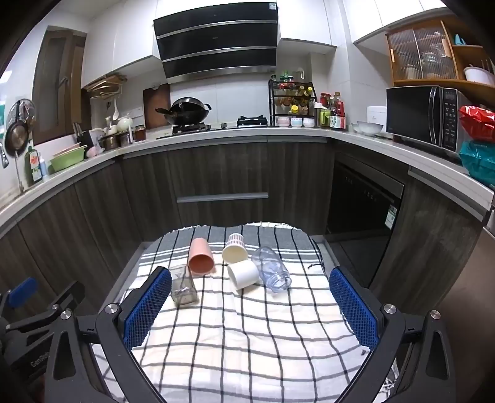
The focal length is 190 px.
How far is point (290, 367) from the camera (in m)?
0.269
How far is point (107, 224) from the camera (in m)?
0.920
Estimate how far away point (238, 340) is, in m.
0.333
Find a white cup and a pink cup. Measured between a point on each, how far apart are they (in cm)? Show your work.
White cup: at (234, 252), depth ~ 53.4 cm
Pink cup: at (200, 260), depth ~ 52.2 cm
Difference in the image plane ~ 10.2 cm
Depth difference = 53.4 - 52.2 = 1.2 cm
Distance = sqrt(difference in the image plane**2 + depth difference**2) = sqrt(10.2**2 + 1.2**2) = 10.3 cm
